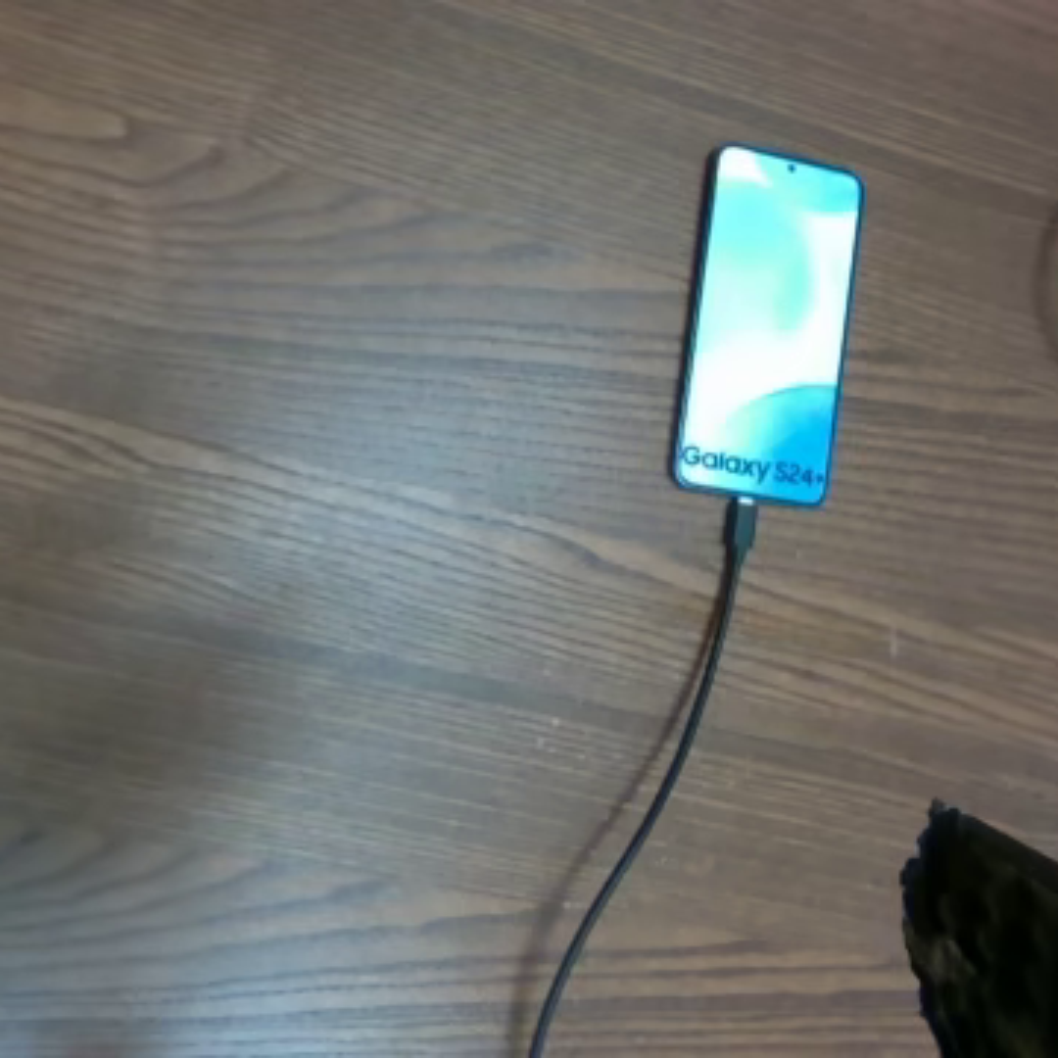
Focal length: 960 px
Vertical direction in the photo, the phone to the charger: down.
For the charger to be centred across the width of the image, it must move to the left.
